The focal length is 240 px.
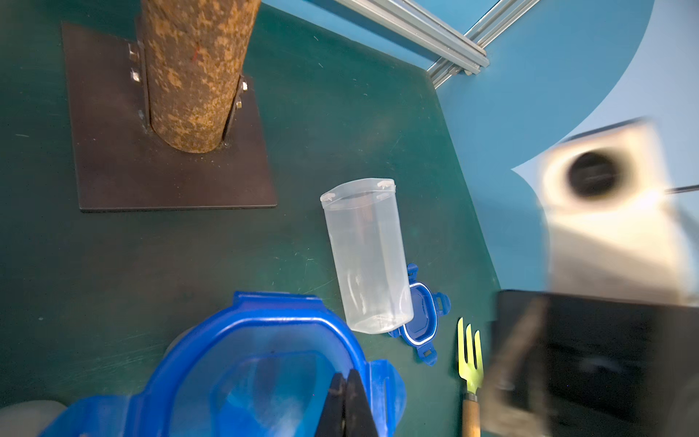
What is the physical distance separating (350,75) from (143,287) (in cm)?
34.7

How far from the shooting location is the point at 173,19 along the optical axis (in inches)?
4.61

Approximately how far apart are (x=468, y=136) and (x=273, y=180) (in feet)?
1.546

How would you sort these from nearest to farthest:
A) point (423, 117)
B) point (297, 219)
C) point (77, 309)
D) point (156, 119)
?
point (77, 309)
point (156, 119)
point (297, 219)
point (423, 117)

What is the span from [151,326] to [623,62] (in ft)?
2.170

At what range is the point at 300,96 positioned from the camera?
29.1 cm

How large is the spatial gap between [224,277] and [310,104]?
0.700ft

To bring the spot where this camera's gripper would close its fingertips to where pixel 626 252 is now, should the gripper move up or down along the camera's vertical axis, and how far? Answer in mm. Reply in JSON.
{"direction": "up", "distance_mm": 46}

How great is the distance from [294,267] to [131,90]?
18.6 cm

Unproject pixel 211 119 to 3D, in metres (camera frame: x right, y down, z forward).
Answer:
(-0.097, -0.081, 0.179)

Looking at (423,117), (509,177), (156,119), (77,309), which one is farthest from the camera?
(509,177)

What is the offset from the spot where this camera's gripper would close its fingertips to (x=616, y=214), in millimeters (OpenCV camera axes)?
(109, -60, 3)

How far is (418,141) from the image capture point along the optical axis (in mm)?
427

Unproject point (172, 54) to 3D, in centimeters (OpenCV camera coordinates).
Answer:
(-9.2, -9.3, 13.2)

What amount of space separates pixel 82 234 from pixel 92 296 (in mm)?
39

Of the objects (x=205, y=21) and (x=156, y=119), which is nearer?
(x=205, y=21)

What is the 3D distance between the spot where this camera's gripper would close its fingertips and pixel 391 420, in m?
0.025

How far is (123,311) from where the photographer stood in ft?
0.535

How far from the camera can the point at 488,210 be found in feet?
1.735

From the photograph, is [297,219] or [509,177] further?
[509,177]

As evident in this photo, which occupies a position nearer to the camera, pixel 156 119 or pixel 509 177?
pixel 156 119

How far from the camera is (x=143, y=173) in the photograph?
18.4 cm

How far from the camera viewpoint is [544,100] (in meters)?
0.440

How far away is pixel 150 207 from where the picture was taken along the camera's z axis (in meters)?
0.183

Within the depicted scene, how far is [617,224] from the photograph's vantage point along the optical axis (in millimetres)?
99

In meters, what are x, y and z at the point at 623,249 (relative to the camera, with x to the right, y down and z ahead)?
(0.113, 0.004, 0.099)

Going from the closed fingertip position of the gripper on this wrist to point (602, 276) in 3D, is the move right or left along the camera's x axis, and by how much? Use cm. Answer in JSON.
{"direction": "right", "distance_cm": 11.1}
